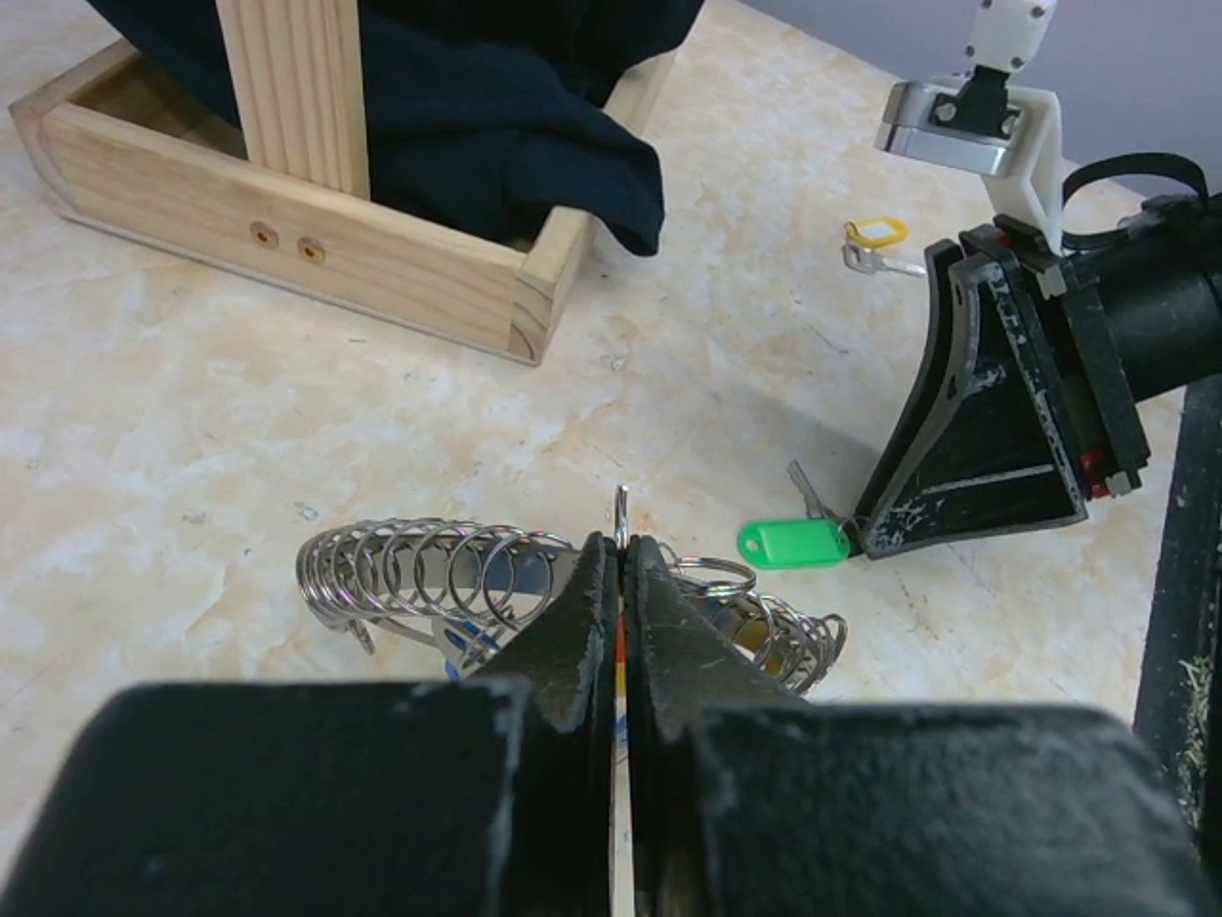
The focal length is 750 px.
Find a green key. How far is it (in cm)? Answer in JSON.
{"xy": [787, 543], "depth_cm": 31.0}
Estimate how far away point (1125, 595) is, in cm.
33.4
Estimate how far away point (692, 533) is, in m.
0.308
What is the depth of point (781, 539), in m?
0.311
